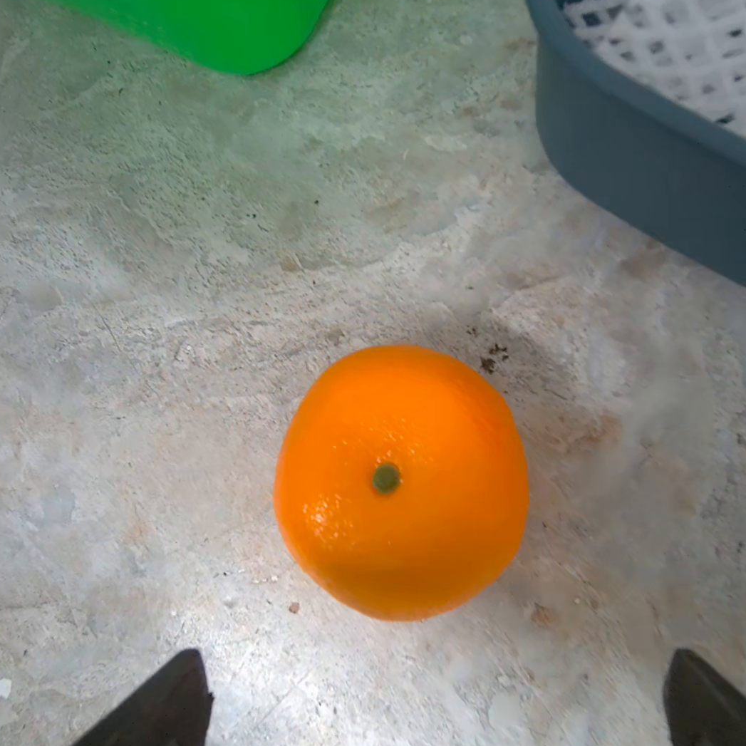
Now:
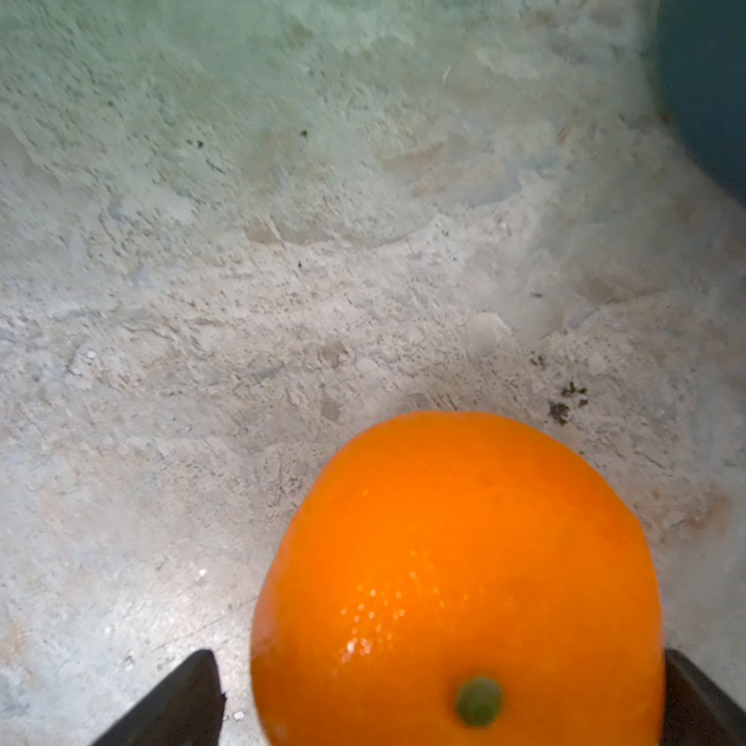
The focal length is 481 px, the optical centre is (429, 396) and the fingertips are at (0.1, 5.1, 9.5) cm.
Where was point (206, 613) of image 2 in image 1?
[255, 509]
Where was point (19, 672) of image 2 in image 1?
[141, 548]
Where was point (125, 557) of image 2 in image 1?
[205, 473]
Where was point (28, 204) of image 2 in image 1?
[155, 261]
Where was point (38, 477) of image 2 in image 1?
[156, 425]
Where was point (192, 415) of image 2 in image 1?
[247, 381]
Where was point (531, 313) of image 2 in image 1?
[466, 300]
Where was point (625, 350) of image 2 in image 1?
[534, 319]
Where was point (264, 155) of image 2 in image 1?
[292, 218]
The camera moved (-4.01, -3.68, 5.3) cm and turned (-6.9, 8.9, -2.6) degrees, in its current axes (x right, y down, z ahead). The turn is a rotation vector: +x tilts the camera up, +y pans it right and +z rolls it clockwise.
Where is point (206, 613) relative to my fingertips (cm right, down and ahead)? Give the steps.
Match in image 1: (255, 509)
Lens distortion: small
Corrected for the turn = (255, 509) rotated by (6.9, -8.9, 2.6) degrees = (165, 445)
Parallax in y = 445 - 613 = -168 px
Pixels from centre = 445 - 396 = 49 px
Depth = (focal length × move down - pixels from centre × move ahead) / parallax = (481 × (-3.68) - 49 × 5.3) / (-168) = (-1770.08 - 259.7) / (-168) = -2029.78 / (-168) = 12.1 cm
Right of the camera ≈ -5.6 cm
Down from the camera ≈ 5.1 cm
Offset = (right, down, depth) - fingertips = (-5.6, 5.1, 12.1) - (0.1, 5.1, 9.5) = (-5.7, 0.0, 2.6) cm
Would closing now pinch that exact spot? no
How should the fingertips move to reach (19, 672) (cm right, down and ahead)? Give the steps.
Match in image 1: (141, 548)
Lens distortion: small
Corrected for the turn = (141, 548) rotated by (6.9, -8.9, 2.6) degrees = (33, 484)
Parallax in y = 484 - 672 = -188 px
Pixels from centre = 484 - 396 = 88 px
Depth = (focal length × move down - pixels from centre × move ahead) / parallax = (481 × (-3.68) - 88 × 5.3) / (-188) = (-1770.08 - 466.4) / (-188) = -2236.48 / (-188) = 11.9 cm
Right of the camera ≈ -10.2 cm
Down from the camera ≈ 6.4 cm
Offset = (right, down, depth) - fingertips = (-10.2, 6.4, 11.9) - (0.1, 5.1, 9.5) = (-10.3, 1.3, 2.4) cm
Would closing now pinch that exact spot? no
